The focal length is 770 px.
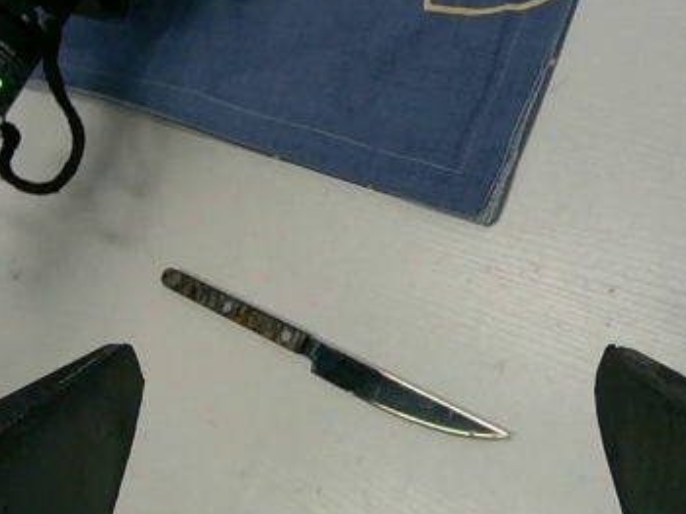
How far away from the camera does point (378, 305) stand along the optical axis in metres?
0.401

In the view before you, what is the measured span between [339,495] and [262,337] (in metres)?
0.096

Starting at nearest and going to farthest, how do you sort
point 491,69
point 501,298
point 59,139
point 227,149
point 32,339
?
point 501,298 → point 491,69 → point 227,149 → point 32,339 → point 59,139

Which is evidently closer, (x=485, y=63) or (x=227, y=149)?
(x=485, y=63)

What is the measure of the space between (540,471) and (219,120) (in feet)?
0.912

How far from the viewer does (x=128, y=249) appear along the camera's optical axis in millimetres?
498

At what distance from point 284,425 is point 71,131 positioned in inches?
9.65

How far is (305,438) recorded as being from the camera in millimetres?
401

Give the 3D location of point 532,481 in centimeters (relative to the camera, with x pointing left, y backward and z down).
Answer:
(-8.5, -34.1, 10.0)

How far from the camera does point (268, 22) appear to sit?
48.5 cm

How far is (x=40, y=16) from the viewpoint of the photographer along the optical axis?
450mm

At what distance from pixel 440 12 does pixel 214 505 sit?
296 millimetres

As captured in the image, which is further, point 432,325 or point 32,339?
point 32,339

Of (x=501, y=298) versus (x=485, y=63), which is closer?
(x=501, y=298)

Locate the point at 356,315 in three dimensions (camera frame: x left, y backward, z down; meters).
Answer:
(-0.008, -0.406, 0.031)

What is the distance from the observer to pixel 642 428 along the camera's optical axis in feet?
0.399

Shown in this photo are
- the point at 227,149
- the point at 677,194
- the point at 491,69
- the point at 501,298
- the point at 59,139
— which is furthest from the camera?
the point at 59,139

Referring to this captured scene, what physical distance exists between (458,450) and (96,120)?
349mm

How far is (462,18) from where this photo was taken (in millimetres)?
419

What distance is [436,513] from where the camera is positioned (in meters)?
0.358

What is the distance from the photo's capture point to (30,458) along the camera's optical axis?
10.4 cm

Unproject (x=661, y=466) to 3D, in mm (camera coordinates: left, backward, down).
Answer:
(-47, -113, 31)

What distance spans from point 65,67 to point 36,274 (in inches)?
6.13
